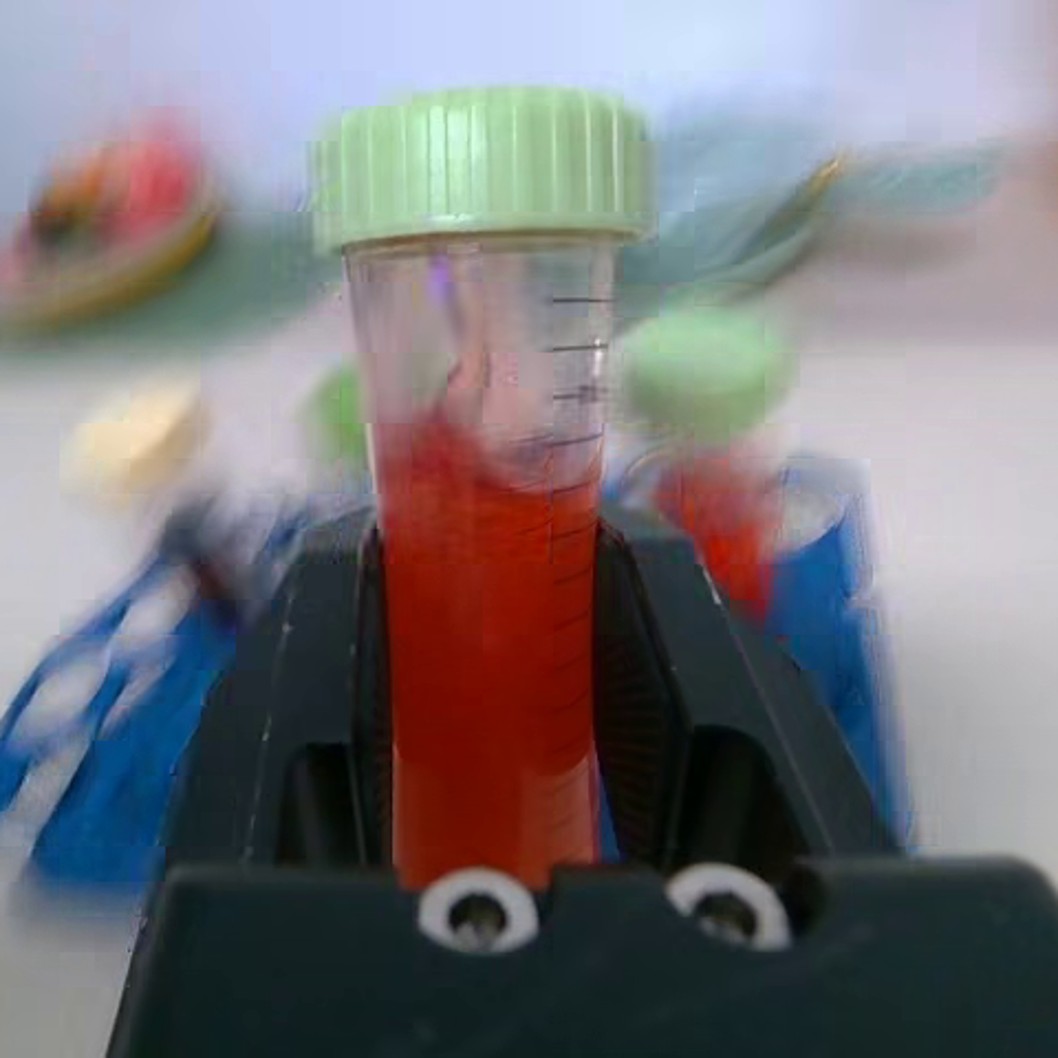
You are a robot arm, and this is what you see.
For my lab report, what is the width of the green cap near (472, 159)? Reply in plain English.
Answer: Roughly 1.1 cm.
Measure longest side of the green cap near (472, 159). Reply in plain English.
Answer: I'd say 2.9 cm.
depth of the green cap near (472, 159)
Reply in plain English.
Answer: About 6.9 cm.
